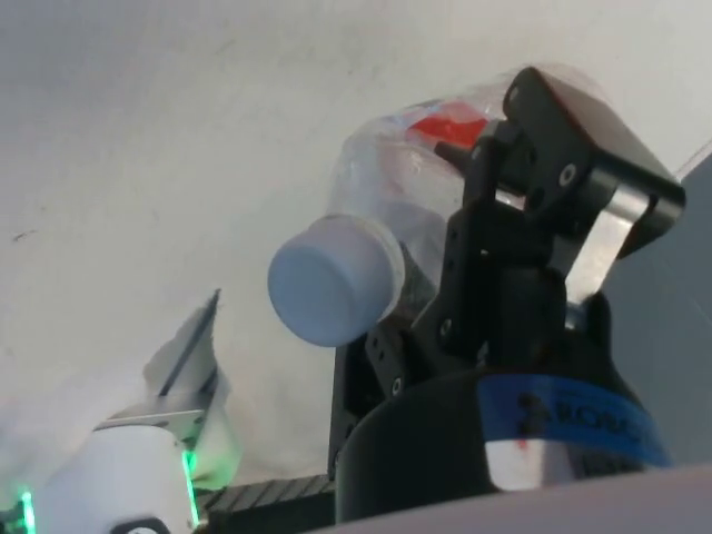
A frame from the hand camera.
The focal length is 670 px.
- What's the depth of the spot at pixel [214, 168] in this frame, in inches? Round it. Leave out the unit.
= 17
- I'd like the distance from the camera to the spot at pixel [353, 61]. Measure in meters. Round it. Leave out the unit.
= 0.41
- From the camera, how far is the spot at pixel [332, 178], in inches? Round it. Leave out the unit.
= 19
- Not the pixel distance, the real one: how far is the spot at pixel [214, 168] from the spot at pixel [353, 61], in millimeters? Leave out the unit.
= 110
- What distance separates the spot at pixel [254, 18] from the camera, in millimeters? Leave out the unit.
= 357
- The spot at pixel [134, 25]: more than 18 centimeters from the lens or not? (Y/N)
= Y
